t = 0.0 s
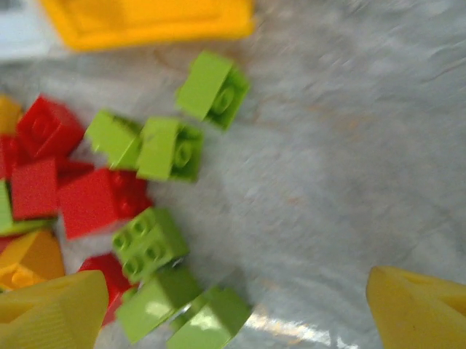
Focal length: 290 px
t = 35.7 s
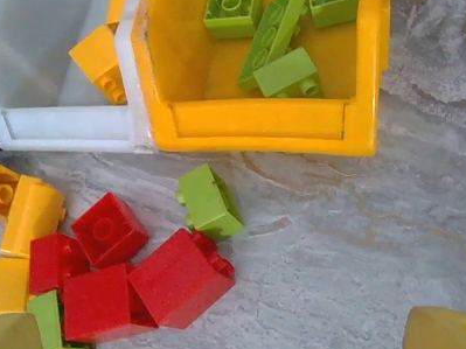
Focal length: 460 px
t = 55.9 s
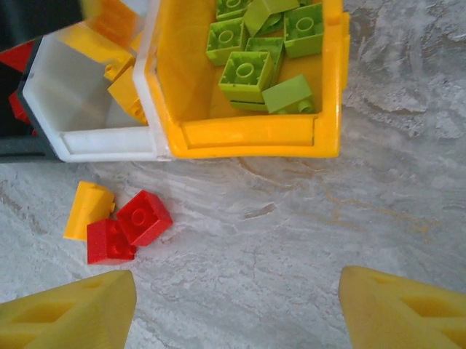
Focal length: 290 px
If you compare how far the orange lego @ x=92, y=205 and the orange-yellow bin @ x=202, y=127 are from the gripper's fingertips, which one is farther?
the orange lego
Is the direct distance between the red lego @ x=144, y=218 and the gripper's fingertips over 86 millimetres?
yes
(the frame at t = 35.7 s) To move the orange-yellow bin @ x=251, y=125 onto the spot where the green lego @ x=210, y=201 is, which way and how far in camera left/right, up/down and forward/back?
21 millimetres to the left, then 39 millimetres down, then 2 millimetres back
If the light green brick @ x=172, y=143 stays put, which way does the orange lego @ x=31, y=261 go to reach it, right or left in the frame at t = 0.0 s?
right
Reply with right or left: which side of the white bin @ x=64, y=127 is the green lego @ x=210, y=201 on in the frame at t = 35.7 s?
right
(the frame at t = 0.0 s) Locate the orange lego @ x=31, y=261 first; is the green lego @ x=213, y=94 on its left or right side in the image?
right
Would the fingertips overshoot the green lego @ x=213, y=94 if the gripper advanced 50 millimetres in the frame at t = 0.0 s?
no
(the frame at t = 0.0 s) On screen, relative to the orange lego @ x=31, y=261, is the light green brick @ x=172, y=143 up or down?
up
